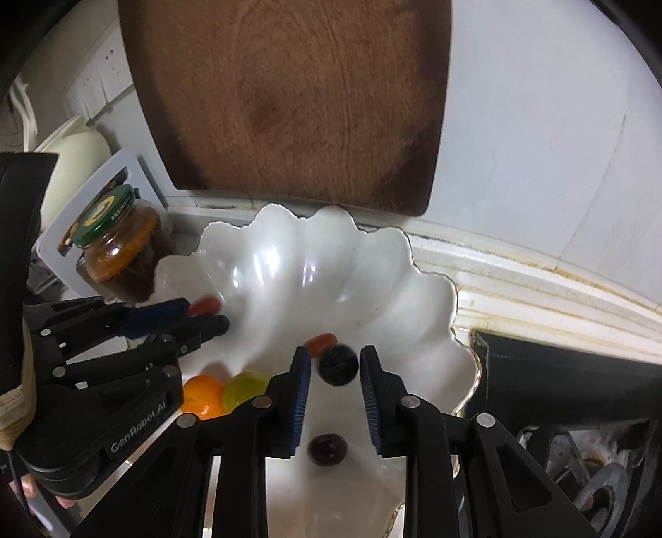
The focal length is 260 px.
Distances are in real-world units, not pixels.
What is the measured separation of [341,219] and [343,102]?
0.112m

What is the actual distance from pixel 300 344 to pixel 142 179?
1.002ft

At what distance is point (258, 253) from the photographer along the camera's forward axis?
242 mm

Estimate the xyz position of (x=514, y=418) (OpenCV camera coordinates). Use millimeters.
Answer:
(157, 117, 158)

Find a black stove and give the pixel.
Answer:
(579, 393)

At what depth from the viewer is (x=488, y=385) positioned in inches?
7.11

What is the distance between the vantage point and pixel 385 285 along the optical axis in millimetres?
216

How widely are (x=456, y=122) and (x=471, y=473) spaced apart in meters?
0.190

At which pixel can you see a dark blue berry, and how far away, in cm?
[338,364], 11.5 cm

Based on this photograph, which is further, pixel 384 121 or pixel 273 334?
pixel 273 334

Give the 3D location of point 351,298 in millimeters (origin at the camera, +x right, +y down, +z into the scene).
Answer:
(16, 13, 234)

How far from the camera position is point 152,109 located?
0.151 meters

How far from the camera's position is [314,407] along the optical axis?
7.33 inches

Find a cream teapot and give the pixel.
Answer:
[79,165]

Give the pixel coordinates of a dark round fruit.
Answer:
[327,450]

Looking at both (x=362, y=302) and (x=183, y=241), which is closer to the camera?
(x=362, y=302)

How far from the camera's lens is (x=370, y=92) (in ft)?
0.373

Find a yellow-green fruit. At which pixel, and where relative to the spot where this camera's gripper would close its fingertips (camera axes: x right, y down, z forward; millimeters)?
(244, 389), offset (-61, 34, 25)

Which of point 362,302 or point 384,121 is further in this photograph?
point 362,302

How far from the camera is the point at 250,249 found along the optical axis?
23.9 centimetres

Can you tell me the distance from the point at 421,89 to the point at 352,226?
136mm

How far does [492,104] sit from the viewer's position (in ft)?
0.366
